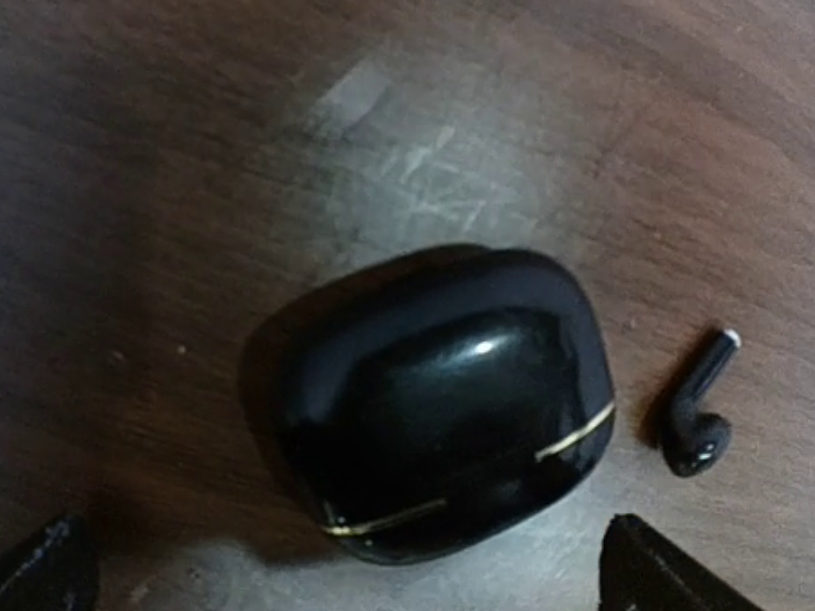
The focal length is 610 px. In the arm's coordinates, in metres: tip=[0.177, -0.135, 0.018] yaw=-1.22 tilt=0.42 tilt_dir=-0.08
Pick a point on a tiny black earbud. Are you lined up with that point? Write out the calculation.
Tiny black earbud: pixel (694, 440)
Spot straight below the gripper: (349, 557)
Offset right in the image ≈ 0.071 m
Offset up in the image ≈ 0.013 m
Image right, in the arm's axes = (cos(yaw), sin(yaw)) = (cos(-1.22), sin(-1.22)) = (0.344, -0.939)
Image up, in the arm's axes = (-sin(yaw), cos(yaw)) = (0.939, 0.344)
Move = offset right × image right + offset up × image up = 0.071 × (0.344, -0.939) + 0.013 × (0.939, 0.344) = (0.037, -0.062) m
Goal = tip + move = (0.177, -0.135) + (0.037, -0.062) = (0.214, -0.197) m
Length of the move = √(0.037² + (-0.062)²) = 0.072 m
Lined up (within 0.02 m)? 0.072 ≥ 0.02, so no
